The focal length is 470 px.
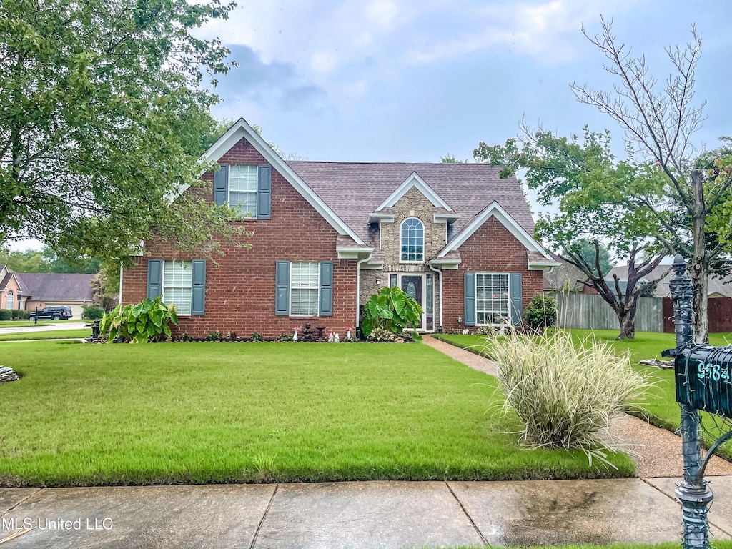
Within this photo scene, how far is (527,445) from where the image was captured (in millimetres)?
4238

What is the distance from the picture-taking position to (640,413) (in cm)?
575

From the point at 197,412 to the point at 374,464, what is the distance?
8.62 ft

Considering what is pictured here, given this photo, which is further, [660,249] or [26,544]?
[660,249]

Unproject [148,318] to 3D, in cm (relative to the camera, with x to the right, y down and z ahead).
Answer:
(-617, 125, 1329)

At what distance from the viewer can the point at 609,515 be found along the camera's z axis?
10.1 feet

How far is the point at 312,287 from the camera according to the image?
14344 millimetres

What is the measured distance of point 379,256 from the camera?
1700 centimetres

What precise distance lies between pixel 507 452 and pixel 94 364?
8.34 metres

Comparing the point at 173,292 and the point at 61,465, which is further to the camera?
the point at 173,292

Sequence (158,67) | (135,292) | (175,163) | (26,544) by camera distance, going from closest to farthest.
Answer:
(26,544) → (175,163) → (158,67) → (135,292)

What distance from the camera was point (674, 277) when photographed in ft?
7.73

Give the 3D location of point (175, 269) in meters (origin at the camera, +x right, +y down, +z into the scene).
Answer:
(-5.71, -0.14, 14.05)

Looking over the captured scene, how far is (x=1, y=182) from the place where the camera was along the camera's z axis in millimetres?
6043

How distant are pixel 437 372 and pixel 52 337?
15.8 metres

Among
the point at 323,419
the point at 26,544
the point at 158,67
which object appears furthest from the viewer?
the point at 158,67

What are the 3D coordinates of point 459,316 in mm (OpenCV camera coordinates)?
(3356, 1504, 16859)

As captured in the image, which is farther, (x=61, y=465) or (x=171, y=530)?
(x=61, y=465)

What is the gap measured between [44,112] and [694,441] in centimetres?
751

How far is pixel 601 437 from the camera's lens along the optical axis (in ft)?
13.7

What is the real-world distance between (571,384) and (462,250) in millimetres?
12938

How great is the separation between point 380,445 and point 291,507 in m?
1.16

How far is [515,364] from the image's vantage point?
4.37m
